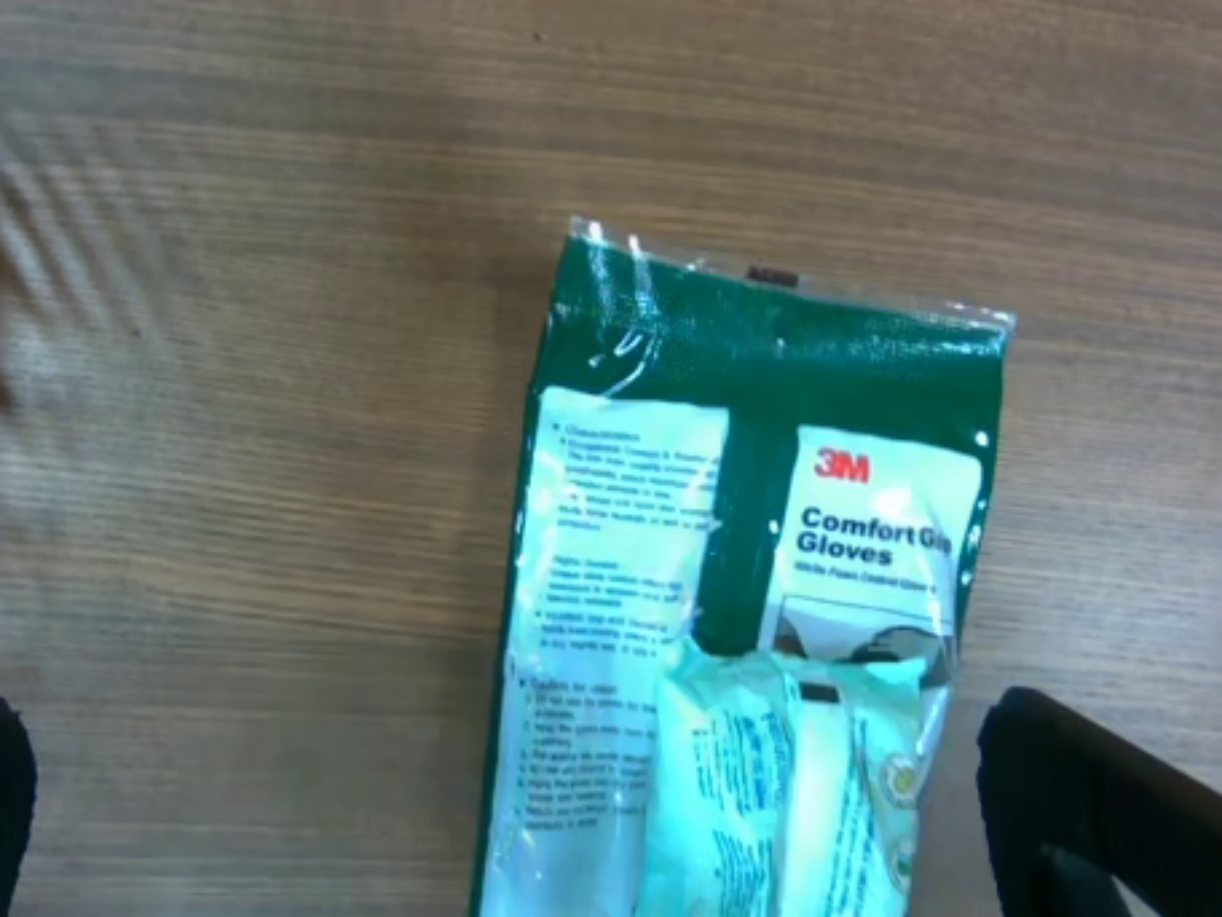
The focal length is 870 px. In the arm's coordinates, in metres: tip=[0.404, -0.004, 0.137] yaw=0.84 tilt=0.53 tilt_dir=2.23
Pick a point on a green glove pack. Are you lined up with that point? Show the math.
Green glove pack: at (767, 416)
Spot straight below the gripper: (470, 592)
Offset right in the image ≈ 0.079 m
Offset up in the image ≈ 0.048 m
Image right, in the arm's axes = (cos(yaw), sin(yaw)) = (cos(0.84), sin(0.84)) = (0.667, 0.745)
Image up, in the arm's axes = (-sin(yaw), cos(yaw)) = (-0.745, 0.667)
Move = offset right * image right + offset up * image up = 0.079 * (0.667, 0.745) + 0.048 * (-0.745, 0.667) = (0.017, 0.091) m
Goal = tip + move = (0.404, -0.004) + (0.017, 0.091) = (0.421, 0.087) m
Length of the move = sqrt(0.017^2 + 0.091^2) = 0.093 m
Lined up (within 0.02 m)? 0.093 >= 0.02, so no
